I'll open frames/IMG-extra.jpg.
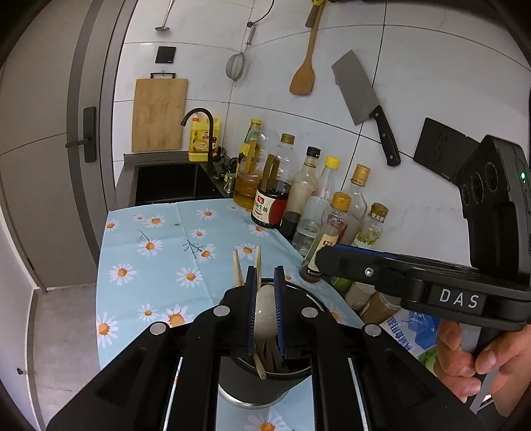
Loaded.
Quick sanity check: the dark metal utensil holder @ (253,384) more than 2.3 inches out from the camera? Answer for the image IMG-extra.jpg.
yep
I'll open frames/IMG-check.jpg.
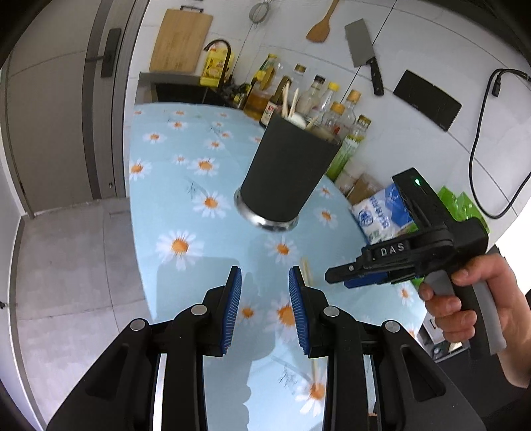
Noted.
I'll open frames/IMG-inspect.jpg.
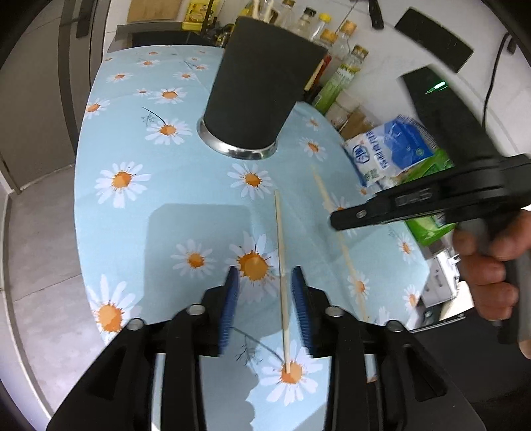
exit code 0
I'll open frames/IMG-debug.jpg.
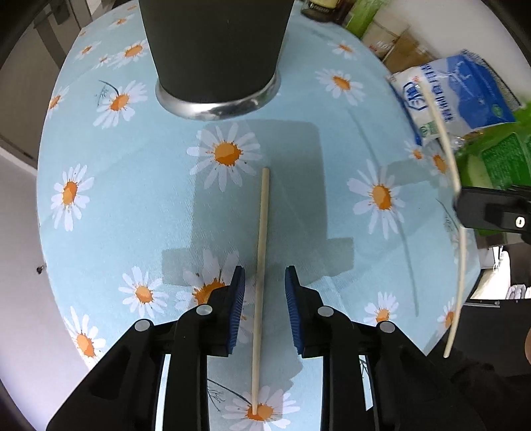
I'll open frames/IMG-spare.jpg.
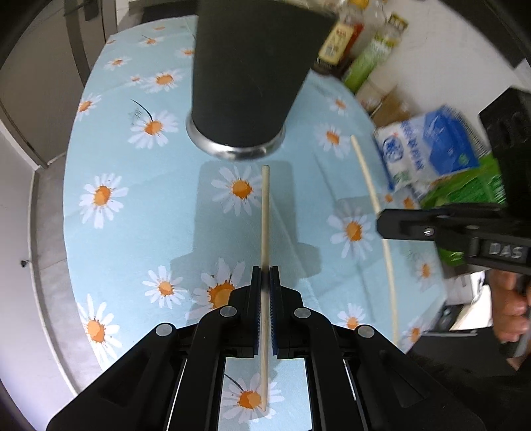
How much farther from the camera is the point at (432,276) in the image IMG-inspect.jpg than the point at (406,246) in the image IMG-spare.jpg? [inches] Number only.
43.0
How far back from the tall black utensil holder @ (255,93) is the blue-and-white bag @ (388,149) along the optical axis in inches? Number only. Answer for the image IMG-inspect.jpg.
5.9
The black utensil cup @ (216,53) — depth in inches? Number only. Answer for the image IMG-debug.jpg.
3.6
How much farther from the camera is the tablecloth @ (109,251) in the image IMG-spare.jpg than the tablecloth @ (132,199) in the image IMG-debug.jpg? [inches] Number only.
0.8
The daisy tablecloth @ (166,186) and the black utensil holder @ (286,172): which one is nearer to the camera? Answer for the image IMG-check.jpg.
black utensil holder
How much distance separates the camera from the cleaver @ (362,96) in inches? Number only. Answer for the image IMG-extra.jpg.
13.5
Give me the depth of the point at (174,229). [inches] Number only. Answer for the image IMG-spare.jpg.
6.7
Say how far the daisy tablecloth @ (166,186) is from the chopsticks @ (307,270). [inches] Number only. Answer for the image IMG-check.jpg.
10.3
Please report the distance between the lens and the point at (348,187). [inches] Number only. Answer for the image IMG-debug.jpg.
6.1
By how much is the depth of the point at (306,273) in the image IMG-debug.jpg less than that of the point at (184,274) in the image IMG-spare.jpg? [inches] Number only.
1.0
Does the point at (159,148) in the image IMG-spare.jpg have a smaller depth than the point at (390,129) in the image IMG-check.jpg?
yep
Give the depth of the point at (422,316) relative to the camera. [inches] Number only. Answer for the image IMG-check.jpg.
12.4
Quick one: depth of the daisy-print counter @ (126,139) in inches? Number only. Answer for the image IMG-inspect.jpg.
7.6
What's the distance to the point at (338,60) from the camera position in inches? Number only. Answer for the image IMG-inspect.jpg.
13.4
